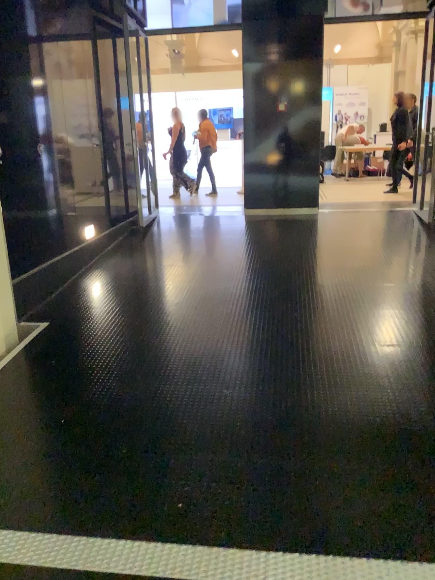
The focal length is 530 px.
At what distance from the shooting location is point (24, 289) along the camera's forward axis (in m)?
4.65

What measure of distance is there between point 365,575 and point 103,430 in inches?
56.9

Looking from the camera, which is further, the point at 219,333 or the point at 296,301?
the point at 296,301

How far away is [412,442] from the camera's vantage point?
2533 millimetres

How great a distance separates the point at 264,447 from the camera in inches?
100

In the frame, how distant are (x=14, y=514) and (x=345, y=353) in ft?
7.12

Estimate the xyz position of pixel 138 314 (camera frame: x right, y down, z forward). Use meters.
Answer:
(-0.64, 0.19, 4.26)

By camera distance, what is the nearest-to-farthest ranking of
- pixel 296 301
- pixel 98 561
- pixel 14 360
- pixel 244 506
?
pixel 98 561 → pixel 244 506 → pixel 14 360 → pixel 296 301

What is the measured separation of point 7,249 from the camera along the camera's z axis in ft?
15.5

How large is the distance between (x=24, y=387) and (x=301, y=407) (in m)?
1.63

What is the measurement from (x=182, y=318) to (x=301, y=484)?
6.70 feet

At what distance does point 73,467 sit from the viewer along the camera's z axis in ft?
8.04

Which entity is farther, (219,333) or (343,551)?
(219,333)

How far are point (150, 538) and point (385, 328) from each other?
2.41 m

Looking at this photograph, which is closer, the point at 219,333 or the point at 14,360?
the point at 14,360

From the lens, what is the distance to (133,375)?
3271 millimetres

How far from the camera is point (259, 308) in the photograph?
424 centimetres

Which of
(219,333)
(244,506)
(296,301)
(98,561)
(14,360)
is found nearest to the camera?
(98,561)

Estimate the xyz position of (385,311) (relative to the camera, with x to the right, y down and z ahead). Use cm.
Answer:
(131, 17, 411)

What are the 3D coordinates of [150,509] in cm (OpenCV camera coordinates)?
(-28, 91, 217)

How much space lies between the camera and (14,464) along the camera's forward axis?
2.47 metres

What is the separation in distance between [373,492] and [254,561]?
2.08ft

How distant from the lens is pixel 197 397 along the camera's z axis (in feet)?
9.81
